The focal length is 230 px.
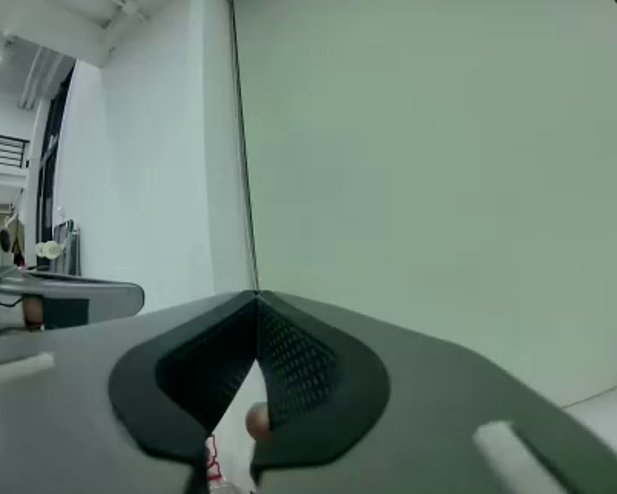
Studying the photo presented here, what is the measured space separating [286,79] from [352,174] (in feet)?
1.462

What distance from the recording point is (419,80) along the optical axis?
574mm

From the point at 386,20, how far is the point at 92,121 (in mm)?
1768

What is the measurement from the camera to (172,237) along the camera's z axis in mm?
746

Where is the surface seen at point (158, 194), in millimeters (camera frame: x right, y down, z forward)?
(-571, -181, 756)

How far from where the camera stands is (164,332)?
0.218ft

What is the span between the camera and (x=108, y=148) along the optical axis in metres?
0.883

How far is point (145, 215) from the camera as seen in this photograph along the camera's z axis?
795 millimetres

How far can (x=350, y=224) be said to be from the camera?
0.709 metres

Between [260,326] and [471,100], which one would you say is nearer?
[260,326]

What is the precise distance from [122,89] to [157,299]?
116.0 cm

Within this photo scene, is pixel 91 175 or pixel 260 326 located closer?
pixel 260 326

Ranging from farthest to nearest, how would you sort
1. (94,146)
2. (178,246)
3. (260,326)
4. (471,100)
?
(94,146) > (178,246) > (471,100) > (260,326)

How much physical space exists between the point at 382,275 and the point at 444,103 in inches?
20.92

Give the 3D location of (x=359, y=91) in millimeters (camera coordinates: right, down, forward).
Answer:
(186, -483, 638)

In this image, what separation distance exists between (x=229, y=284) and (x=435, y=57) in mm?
984

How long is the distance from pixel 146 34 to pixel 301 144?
1190 millimetres

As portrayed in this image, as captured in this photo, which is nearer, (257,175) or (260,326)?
(260,326)

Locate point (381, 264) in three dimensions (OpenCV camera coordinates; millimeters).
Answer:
(211, 55, 695)

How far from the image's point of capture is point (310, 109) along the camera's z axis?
2.289 feet

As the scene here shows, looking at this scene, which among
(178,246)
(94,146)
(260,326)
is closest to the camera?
(260,326)

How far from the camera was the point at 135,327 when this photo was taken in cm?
6.5

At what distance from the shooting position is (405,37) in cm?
55.5
